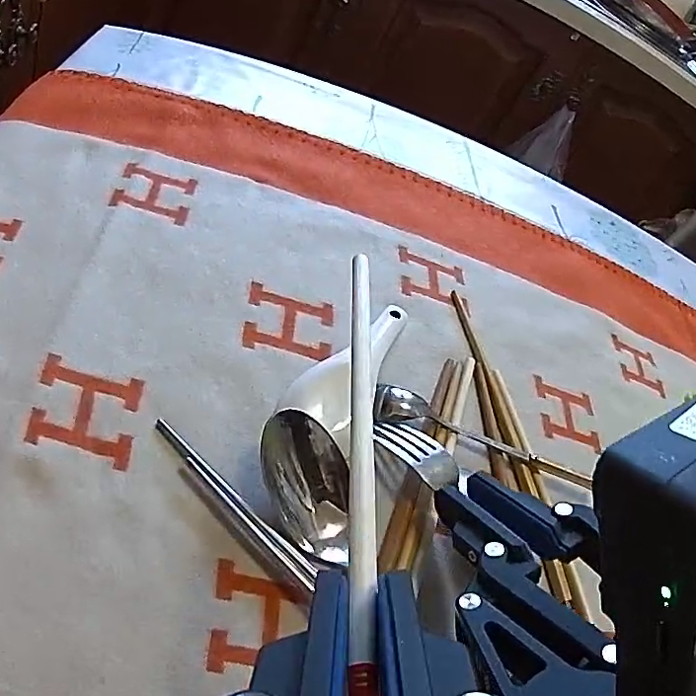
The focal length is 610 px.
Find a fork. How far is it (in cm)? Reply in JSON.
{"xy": [405, 442], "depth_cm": 28.2}
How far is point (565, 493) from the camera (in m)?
0.32
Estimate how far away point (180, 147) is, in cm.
34.2
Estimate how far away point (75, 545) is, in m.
0.21
